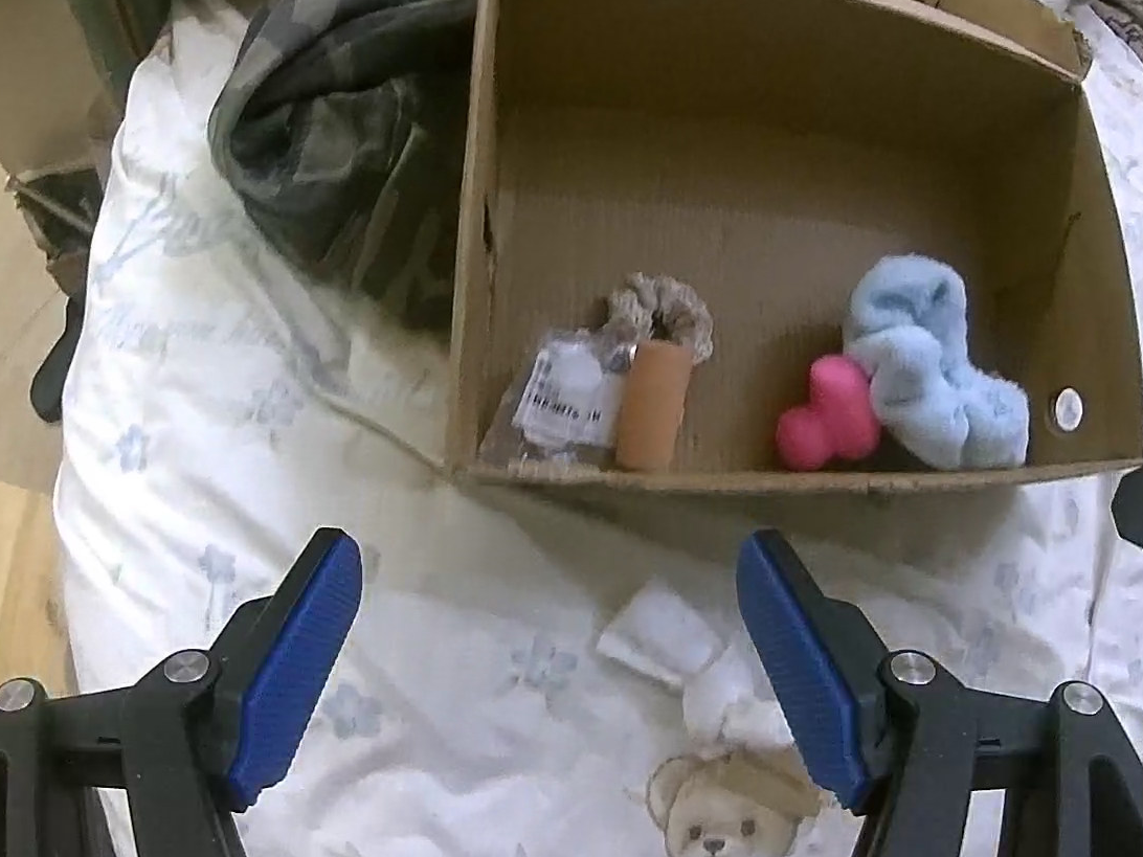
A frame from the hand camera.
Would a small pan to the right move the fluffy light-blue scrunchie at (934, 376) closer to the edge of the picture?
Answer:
no
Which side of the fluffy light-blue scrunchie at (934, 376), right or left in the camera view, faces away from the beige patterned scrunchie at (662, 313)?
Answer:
right
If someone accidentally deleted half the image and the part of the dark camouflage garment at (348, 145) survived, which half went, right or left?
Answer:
right
